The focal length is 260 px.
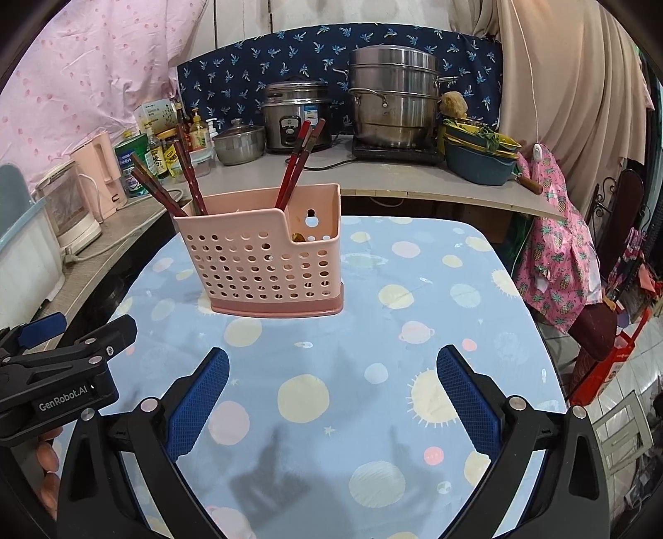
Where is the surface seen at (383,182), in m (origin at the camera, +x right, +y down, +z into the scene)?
(0.119, -0.226, 0.567)

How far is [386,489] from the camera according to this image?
161 mm

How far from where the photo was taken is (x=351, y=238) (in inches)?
17.39

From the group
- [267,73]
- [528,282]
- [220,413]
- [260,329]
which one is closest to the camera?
[220,413]

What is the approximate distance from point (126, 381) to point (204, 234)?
0.226 metres

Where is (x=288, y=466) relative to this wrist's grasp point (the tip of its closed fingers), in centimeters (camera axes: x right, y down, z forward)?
(-4.1, 13.1, 5.3)

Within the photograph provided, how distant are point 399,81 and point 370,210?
37.6 cm

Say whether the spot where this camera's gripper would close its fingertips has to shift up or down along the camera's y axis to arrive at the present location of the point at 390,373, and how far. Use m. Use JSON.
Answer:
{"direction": "down", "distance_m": 0.062}

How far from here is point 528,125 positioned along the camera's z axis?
2.162ft

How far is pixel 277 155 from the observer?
79.9 centimetres

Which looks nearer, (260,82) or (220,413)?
(220,413)

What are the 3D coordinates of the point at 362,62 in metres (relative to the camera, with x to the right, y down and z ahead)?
(0.081, -0.595, 0.519)

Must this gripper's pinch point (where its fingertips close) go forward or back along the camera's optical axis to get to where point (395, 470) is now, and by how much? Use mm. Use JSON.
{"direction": "forward", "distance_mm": 44}

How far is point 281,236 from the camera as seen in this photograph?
9.64 inches

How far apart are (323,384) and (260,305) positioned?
0.417ft

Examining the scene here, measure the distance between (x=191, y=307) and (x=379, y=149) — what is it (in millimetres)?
627

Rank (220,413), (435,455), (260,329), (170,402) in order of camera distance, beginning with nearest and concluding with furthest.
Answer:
(170,402) → (435,455) → (220,413) → (260,329)

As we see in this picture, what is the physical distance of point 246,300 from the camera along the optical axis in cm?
30.7

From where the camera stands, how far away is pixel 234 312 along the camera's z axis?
1.047ft

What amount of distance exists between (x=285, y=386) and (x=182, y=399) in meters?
0.188

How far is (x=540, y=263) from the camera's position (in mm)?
610

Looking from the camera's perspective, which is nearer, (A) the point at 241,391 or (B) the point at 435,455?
(B) the point at 435,455

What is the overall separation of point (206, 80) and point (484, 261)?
1.272m

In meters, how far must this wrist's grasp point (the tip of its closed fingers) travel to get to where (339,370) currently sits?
0.141

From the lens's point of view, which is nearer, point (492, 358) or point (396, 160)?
point (492, 358)

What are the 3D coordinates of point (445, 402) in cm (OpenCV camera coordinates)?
(11.1, 12.3, 21.7)

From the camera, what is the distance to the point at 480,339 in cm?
26.8
